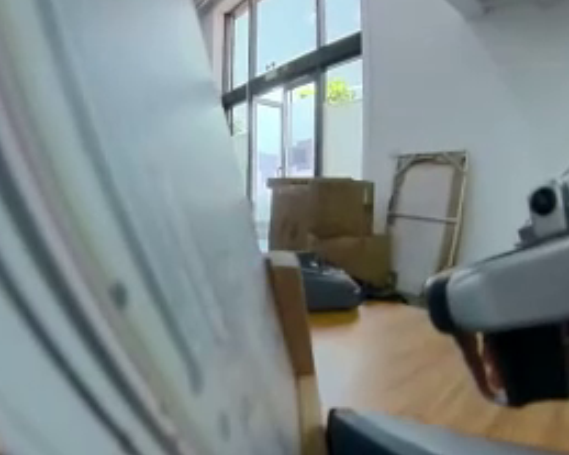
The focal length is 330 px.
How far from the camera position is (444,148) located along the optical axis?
272.1cm

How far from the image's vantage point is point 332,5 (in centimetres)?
393.0

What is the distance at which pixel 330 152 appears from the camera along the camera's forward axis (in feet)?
13.601

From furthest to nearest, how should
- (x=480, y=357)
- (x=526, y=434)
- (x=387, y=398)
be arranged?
(x=387, y=398) > (x=526, y=434) > (x=480, y=357)

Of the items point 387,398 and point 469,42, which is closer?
point 387,398

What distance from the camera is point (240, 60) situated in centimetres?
548.6

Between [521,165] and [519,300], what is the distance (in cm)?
281.7

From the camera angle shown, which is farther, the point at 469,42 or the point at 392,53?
the point at 392,53

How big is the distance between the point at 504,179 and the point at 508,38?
1.146 m

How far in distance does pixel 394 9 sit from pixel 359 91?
100.4cm

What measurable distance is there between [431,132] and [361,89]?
126.9 cm

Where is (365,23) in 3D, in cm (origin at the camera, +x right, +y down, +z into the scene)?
(88.8, -218.0, 323.7)

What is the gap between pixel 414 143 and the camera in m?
2.938

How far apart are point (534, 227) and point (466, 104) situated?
293.1cm

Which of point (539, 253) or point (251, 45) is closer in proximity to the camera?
point (539, 253)

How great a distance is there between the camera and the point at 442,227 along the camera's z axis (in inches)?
104.99

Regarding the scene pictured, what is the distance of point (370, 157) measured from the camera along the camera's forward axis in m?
3.313

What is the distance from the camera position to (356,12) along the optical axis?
3.647 metres

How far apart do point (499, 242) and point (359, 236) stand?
3.723ft

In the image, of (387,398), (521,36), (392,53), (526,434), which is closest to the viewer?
(526,434)

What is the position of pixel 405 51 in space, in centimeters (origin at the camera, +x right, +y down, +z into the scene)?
(116.5, -168.0, 292.5)

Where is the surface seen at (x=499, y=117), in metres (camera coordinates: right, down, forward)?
(1.711, -0.881, 2.367)

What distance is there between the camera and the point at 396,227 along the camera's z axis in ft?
9.900
